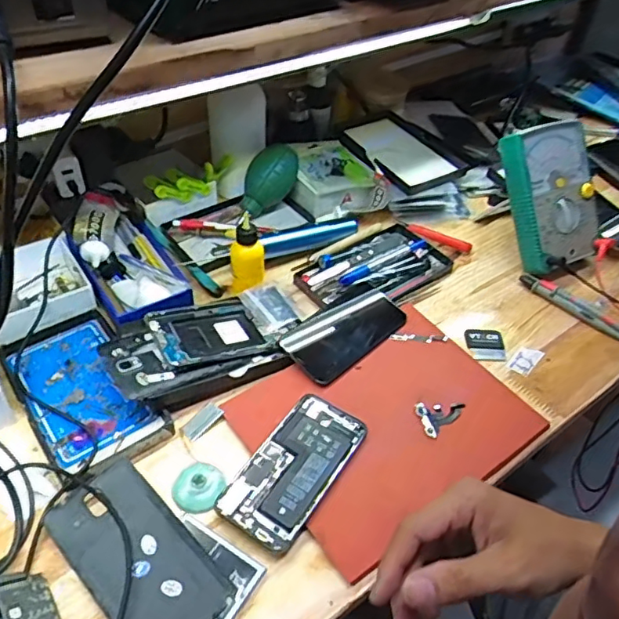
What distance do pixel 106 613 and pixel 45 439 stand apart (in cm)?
16.3

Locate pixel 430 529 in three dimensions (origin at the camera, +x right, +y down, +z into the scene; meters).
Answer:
(0.073, 0.132, 0.342)

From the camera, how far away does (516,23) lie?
36.49 inches

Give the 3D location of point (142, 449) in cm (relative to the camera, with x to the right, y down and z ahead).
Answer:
(-14.4, 12.1, 49.3)

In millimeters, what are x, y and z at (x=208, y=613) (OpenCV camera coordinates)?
(-72, 218, 410)

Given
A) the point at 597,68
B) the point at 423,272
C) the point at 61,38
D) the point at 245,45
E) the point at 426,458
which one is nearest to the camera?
the point at 61,38

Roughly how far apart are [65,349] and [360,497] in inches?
12.88

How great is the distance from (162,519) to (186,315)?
0.676 feet

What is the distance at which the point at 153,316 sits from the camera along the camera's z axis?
56.4 cm

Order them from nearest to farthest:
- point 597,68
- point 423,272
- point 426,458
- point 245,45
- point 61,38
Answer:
1. point 61,38
2. point 245,45
3. point 426,458
4. point 423,272
5. point 597,68

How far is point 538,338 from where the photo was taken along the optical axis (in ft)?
2.068

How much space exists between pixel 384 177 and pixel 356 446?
0.373 m

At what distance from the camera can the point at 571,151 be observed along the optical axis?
2.173ft

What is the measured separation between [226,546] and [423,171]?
57.6cm

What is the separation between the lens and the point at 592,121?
3.146ft

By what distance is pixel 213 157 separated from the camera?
76.6cm

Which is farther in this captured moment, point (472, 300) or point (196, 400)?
point (472, 300)

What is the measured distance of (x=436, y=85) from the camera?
1.044 metres

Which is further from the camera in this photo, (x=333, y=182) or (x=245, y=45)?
(x=333, y=182)

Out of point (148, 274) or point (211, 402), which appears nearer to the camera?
point (211, 402)

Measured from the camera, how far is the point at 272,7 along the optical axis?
422mm

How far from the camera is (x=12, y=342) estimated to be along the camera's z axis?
1.842ft

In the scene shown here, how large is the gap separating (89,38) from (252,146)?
1.292ft
